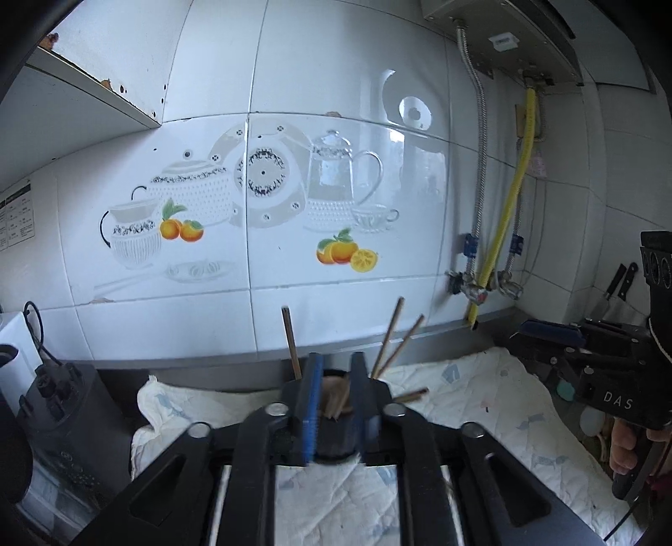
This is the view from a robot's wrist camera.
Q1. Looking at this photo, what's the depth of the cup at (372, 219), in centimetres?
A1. I'd say 38.1 centimetres.

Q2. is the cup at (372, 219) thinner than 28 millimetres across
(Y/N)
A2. N

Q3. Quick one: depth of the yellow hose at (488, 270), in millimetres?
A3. Roughly 476 millimetres from the viewpoint.

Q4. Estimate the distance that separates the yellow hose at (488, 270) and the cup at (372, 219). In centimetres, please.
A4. About 29.0 centimetres.

